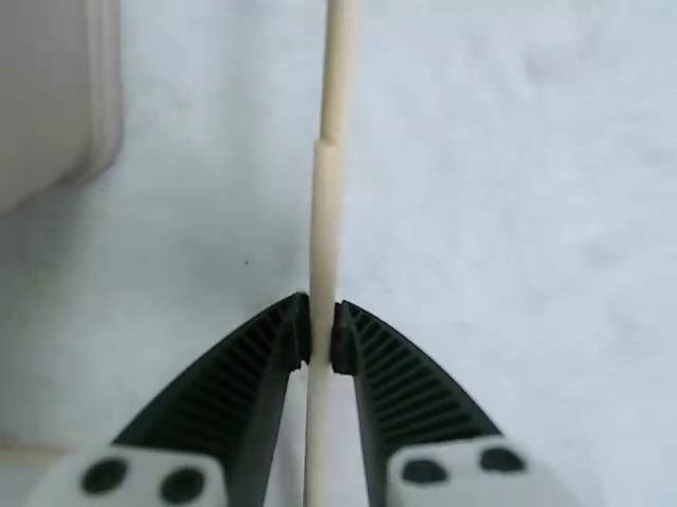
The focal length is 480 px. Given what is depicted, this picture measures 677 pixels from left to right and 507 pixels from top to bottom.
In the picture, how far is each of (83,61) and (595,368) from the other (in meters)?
0.17

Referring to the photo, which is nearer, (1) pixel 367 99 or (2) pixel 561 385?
(1) pixel 367 99

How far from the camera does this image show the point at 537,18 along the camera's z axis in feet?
0.38

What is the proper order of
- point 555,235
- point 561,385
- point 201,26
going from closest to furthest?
point 201,26, point 555,235, point 561,385

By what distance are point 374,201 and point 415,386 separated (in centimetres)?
5.6

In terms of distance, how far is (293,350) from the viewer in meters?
0.12

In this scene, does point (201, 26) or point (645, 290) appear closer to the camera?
point (201, 26)

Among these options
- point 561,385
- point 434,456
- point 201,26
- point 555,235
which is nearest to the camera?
point 434,456

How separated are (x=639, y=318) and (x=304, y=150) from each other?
0.12 meters

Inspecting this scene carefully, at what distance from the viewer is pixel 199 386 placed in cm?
9.8

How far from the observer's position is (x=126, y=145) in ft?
0.43

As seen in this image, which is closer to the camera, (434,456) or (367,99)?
(434,456)

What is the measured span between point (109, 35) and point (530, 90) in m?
0.10

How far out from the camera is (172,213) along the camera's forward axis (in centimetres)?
14.0

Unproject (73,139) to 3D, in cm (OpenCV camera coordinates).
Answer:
(-6.3, -2.6, 11.0)

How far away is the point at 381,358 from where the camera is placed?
110 mm

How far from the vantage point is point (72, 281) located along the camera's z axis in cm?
15.1

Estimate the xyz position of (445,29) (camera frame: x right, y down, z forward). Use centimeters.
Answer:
(2.4, -5.5, 11.6)

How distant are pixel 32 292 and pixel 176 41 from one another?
0.307ft

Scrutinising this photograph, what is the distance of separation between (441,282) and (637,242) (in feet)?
0.19

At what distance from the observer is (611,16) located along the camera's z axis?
0.373ft

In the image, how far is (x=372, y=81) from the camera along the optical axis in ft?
0.40

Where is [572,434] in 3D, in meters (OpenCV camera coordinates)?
(0.080, 0.064, 0.171)
